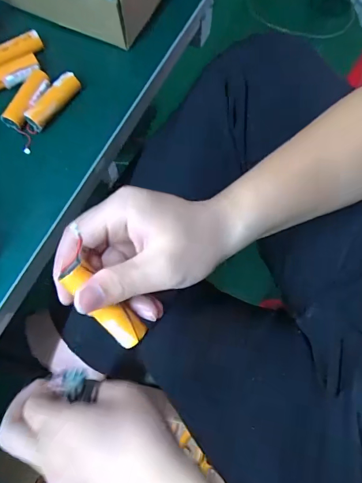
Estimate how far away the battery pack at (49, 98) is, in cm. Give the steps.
Edge pixels: (76, 77), (30, 125)
Actual span ≈ 7.4 cm
Apparent span = √((76 - 30)² + (125 - 77)²) = 66 px
Focal length ≈ 370 px
Distance = focal length · actual span / apparent span = 370 · 7.4 / 66 = 41.5 cm
